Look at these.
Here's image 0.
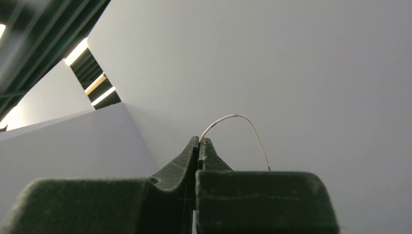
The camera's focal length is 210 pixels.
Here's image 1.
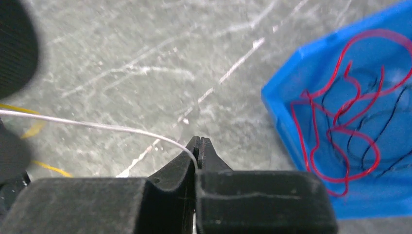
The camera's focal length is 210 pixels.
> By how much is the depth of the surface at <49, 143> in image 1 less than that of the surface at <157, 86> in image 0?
0.457 meters
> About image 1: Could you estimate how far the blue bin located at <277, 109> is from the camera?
0.239 meters
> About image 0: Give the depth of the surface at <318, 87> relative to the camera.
0.543 meters
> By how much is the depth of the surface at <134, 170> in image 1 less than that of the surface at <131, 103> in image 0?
0.611 meters
